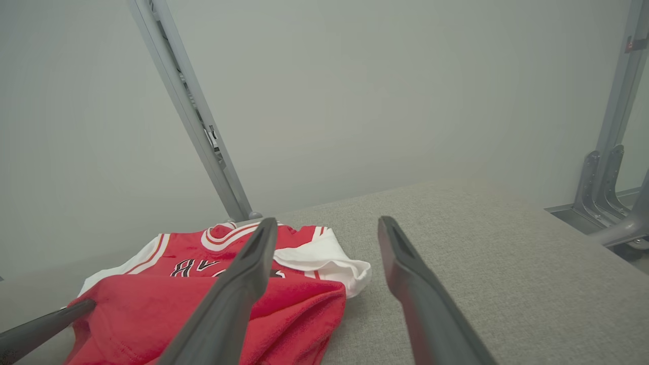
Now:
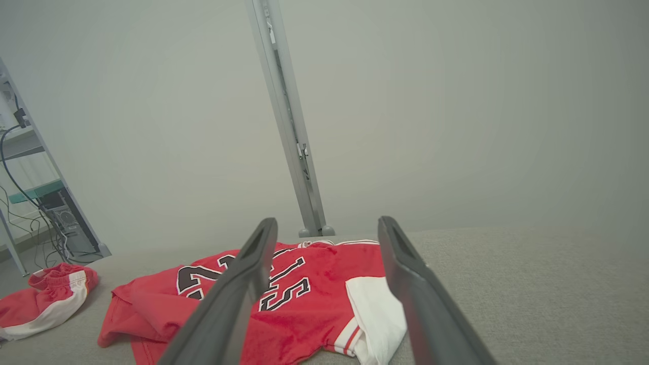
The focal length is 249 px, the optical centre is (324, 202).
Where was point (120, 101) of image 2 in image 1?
out of view
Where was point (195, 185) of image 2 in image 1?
[91, 189]
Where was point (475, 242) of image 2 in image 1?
[380, 203]
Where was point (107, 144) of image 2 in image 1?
out of view
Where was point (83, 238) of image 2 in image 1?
out of view
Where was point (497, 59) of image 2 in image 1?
[390, 25]
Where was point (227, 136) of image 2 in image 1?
[119, 126]
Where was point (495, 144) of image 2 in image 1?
[400, 110]
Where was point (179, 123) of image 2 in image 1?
[55, 118]
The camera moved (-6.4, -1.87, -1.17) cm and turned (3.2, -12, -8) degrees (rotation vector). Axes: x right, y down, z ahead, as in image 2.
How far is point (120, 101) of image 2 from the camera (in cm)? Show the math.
In image 1: out of view, so can't triangulate
Depth by eye ≈ 74.1 cm
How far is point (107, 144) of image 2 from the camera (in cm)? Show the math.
In image 1: out of view, so can't triangulate
Depth by eye ≈ 81.2 cm
